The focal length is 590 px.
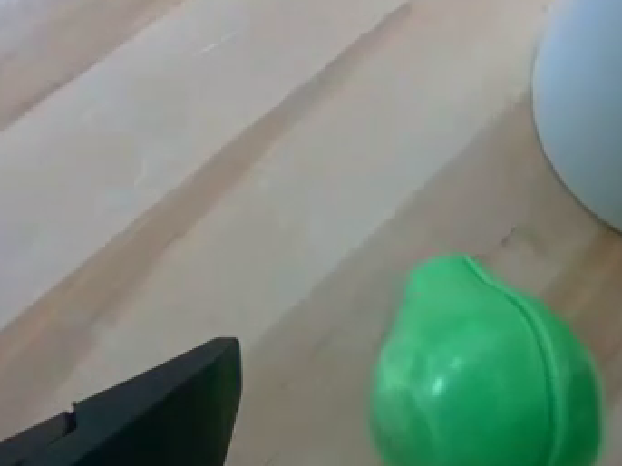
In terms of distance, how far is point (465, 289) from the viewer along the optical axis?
12.6 cm

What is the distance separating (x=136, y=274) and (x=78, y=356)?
2.5 centimetres

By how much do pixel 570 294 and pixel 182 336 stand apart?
0.361ft

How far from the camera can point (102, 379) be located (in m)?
0.16

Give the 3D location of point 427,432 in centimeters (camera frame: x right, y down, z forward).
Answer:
(2.3, 3.9, 11.1)

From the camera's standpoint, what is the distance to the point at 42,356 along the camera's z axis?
0.530ft

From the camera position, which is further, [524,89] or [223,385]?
[524,89]

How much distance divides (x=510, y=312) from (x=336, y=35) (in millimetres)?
110

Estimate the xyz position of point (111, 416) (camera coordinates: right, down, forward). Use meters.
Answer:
(-0.025, 0.023, 0.077)

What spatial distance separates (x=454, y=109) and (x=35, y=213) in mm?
123

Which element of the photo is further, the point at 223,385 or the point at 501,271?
the point at 501,271

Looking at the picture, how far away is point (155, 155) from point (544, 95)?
0.376ft

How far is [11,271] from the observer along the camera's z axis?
0.551ft

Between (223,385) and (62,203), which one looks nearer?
(223,385)

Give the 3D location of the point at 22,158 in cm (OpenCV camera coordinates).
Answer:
(-7.9, -2.0, 17.7)

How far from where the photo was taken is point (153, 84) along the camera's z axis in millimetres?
183

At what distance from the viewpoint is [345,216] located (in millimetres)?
171

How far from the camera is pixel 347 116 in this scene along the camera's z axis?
0.589 ft

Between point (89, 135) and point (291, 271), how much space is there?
0.07 m

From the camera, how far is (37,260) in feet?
0.55

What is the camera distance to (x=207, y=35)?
0.19 meters
